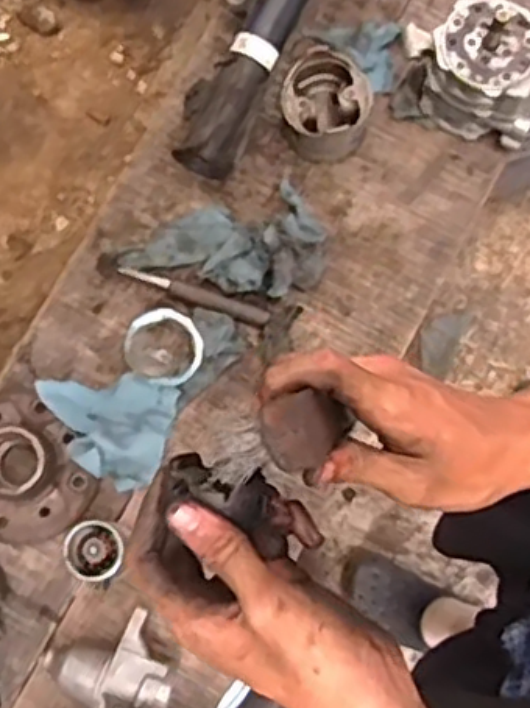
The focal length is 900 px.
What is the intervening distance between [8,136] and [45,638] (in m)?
0.895

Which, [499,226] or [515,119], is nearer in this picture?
[515,119]

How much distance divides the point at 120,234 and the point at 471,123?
0.368 m

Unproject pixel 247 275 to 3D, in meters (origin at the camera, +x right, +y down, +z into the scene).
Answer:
(-0.017, -0.075, 0.875)

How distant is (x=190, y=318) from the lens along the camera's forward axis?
891 millimetres

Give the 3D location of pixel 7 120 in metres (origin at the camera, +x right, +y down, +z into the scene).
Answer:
(-0.413, -0.371, 1.467)

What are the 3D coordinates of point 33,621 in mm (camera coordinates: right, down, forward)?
(-218, 252, 836)

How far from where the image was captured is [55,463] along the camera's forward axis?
0.834 m

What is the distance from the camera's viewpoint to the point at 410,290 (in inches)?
35.51

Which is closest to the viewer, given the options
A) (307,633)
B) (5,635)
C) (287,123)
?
(307,633)

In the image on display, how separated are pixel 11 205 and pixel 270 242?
71.2 centimetres

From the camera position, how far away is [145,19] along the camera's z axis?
1507mm

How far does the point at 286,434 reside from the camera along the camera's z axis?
0.341 meters

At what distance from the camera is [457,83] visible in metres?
0.864

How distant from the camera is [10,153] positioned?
145.5 cm

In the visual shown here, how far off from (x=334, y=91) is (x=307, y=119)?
0.159 feet

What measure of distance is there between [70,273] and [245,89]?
0.814 feet

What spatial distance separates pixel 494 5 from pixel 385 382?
57.7 cm

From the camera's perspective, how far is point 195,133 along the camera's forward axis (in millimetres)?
872

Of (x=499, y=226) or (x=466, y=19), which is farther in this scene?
(x=499, y=226)

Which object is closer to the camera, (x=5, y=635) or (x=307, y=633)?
(x=307, y=633)

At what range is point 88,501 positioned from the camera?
2.781ft

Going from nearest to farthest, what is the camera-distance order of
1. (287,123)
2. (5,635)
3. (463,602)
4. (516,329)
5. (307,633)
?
(307,633) < (5,635) < (287,123) < (463,602) < (516,329)
